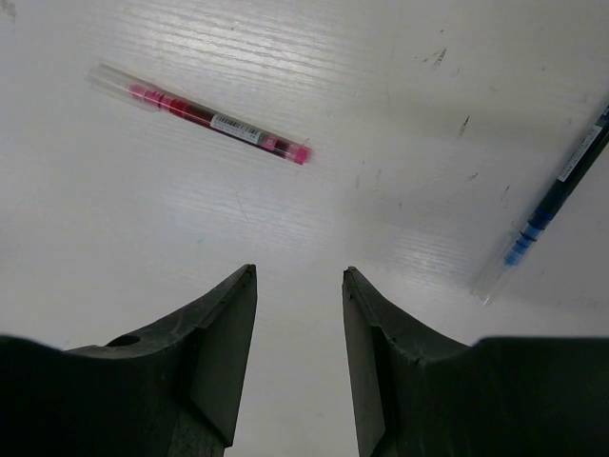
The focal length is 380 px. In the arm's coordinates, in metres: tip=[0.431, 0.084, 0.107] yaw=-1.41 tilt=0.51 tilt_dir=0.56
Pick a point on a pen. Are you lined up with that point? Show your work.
Pen: pixel (108, 80)
Going straight down, the gripper lands at: (335, 201)
Offset right in the picture ≈ -0.142 m
Offset up in the picture ≈ 0.069 m
Picture right, in the arm's axes = (cos(yaw), sin(yaw)) = (cos(-1.41), sin(-1.41)) = (0.160, -0.987)
Picture up, in the arm's axes = (-sin(yaw), cos(yaw)) = (0.987, 0.160)
Move = offset right * picture right + offset up * picture up = -0.142 * (0.160, -0.987) + 0.069 * (0.987, 0.160) = (0.045, 0.151) m
Goal = tip + move = (0.431, 0.084) + (0.045, 0.151) = (0.476, 0.235) m
Distance to move = sqrt(0.045^2 + 0.151^2) = 0.158 m
Lined up (within 0.02 m)? 0.158 >= 0.02, so no
